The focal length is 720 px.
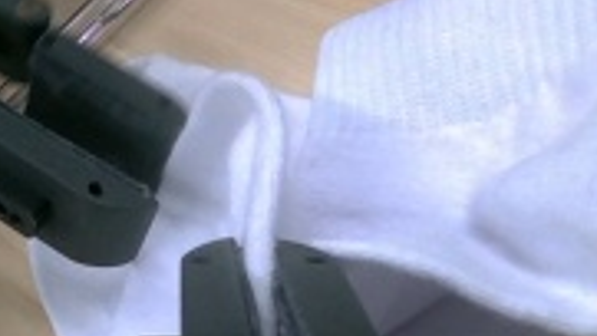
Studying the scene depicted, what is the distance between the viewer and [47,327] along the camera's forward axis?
16.8 cm

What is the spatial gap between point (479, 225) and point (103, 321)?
8.9 cm

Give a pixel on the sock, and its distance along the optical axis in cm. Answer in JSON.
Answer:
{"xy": [549, 143], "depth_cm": 10.7}

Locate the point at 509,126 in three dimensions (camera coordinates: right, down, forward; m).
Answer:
(0.031, -0.006, 0.114)

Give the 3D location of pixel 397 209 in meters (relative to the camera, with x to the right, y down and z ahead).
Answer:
(0.016, 0.007, 0.120)

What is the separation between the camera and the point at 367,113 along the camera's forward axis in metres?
0.136

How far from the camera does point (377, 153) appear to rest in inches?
5.11

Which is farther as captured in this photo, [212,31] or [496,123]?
[212,31]

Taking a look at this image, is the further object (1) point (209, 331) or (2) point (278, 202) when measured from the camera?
(2) point (278, 202)

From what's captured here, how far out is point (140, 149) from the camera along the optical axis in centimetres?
14.8

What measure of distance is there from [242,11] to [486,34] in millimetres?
100

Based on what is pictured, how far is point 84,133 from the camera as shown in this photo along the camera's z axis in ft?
0.500

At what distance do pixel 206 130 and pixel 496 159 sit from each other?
61 mm

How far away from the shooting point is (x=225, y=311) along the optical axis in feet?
0.283

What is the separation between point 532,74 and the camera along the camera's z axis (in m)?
0.115

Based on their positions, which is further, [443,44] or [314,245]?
[443,44]

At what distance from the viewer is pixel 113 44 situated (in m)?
0.232

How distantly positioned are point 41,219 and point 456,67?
0.255ft
